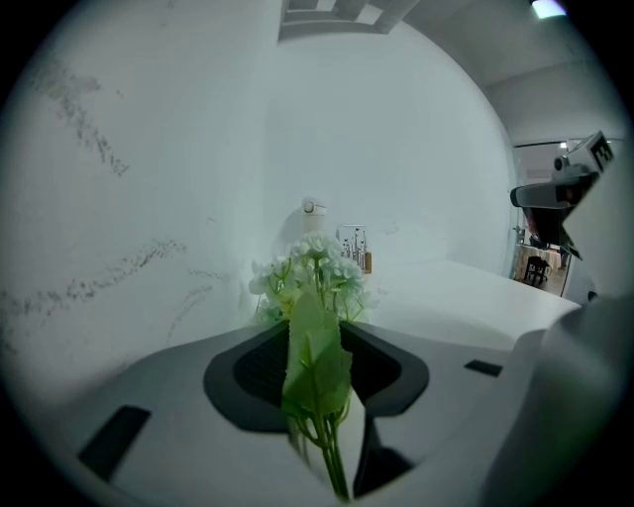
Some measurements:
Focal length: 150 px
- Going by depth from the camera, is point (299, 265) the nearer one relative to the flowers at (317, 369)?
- nope
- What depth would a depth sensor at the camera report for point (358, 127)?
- 38.7 centimetres, roughly.
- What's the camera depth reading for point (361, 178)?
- Estimated at 42.4 centimetres.
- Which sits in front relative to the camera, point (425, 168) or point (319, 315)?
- Point (319, 315), by the look of it.
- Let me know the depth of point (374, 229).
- 46.5 centimetres from the camera.
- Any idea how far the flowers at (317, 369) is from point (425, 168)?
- It's about 71.1 centimetres.
